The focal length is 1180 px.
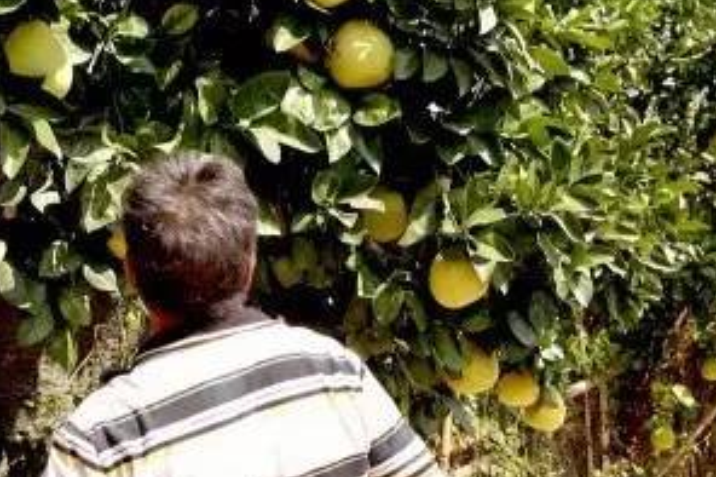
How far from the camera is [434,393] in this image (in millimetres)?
3036

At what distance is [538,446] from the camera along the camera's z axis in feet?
17.4

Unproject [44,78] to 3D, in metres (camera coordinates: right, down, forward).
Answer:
(-0.56, -0.29, 2.17)

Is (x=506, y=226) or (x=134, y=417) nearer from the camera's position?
(x=134, y=417)

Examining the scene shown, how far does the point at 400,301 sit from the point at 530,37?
73 cm

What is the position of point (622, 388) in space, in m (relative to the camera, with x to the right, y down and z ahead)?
(1.34, 0.76, 5.93)

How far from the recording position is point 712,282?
15.8 feet

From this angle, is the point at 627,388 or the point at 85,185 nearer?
the point at 85,185

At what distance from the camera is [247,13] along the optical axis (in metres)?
2.65

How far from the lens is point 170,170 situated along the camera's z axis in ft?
5.78

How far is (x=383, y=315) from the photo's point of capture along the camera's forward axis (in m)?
2.61

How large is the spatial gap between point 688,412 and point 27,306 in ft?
15.2

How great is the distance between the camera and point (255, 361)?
174 cm

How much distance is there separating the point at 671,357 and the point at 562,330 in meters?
2.67

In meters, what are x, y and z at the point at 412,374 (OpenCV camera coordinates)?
(0.13, 0.33, 2.85)

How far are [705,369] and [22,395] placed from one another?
3813 mm

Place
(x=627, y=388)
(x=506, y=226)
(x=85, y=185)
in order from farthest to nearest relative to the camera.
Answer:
1. (x=627, y=388)
2. (x=506, y=226)
3. (x=85, y=185)

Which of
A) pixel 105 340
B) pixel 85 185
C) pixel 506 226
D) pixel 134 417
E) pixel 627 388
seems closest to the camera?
pixel 134 417

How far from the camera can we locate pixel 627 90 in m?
5.25

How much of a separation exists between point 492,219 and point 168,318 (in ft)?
3.27

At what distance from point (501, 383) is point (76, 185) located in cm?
129

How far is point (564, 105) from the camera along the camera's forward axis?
3.04 metres
